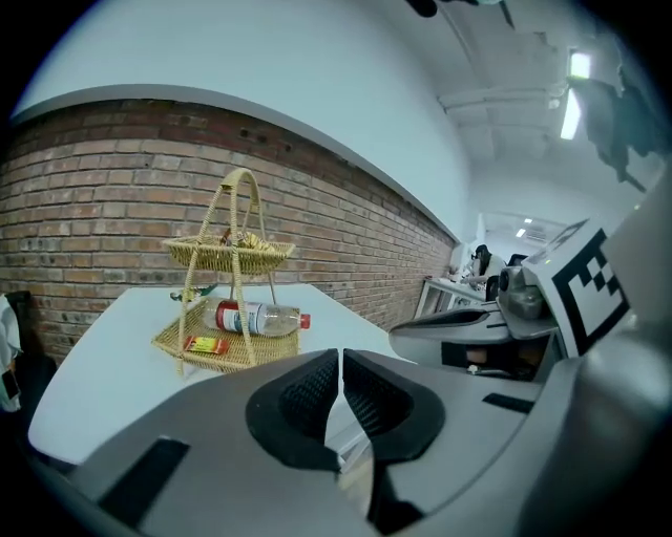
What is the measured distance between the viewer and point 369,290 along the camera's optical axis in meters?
1.160

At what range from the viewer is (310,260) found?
2.595 feet

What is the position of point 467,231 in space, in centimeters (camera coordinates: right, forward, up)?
(222.5, 225.6, 70.5)

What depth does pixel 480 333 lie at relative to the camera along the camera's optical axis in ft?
0.252

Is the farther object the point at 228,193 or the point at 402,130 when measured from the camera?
the point at 402,130

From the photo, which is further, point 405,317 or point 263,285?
point 405,317

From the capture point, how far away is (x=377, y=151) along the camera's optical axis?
708mm

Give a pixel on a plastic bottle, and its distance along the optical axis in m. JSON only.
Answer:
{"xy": [258, 316], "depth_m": 0.285}

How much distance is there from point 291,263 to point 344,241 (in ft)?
1.106

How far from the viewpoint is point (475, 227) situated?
7.126 ft

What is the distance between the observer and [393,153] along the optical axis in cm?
78.1

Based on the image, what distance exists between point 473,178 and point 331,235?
313.7 centimetres

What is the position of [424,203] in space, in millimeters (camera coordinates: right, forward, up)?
(693, 1132, 549)

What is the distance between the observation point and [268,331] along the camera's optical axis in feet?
0.971

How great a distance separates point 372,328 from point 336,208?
0.625 metres

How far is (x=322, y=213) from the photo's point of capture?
766 mm

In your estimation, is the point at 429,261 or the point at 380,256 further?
the point at 429,261

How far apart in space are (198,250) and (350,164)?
2.845 feet
